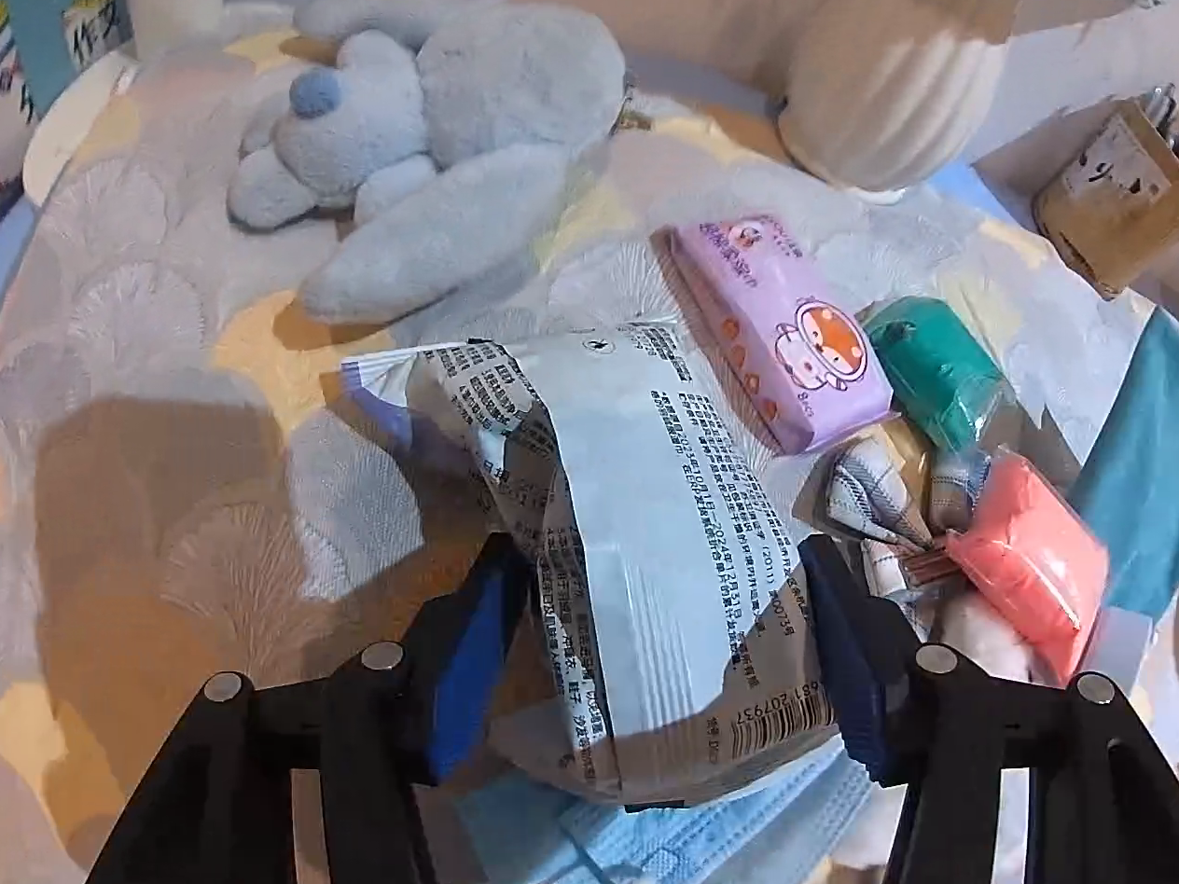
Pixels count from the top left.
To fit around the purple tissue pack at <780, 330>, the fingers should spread 3.9 centimeters.
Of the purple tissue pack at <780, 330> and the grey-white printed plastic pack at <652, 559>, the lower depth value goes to the grey-white printed plastic pack.
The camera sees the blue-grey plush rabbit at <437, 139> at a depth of 14.3 centimeters.
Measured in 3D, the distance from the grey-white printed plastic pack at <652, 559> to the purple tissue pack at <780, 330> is 9.3 centimeters.
